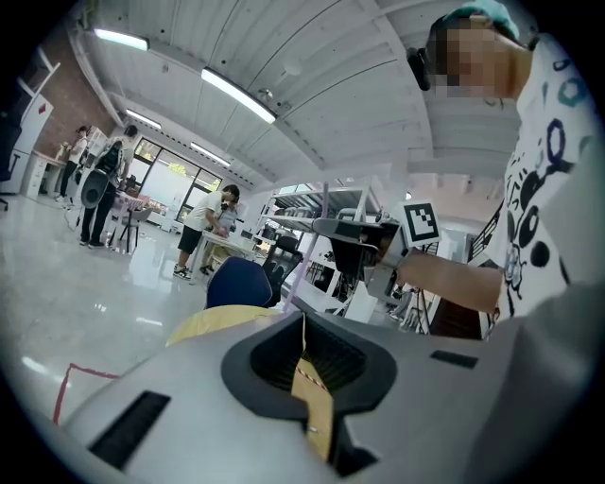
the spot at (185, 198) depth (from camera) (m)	4.13
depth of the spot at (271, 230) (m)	2.63
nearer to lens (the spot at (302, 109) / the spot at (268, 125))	spot at (302, 109)
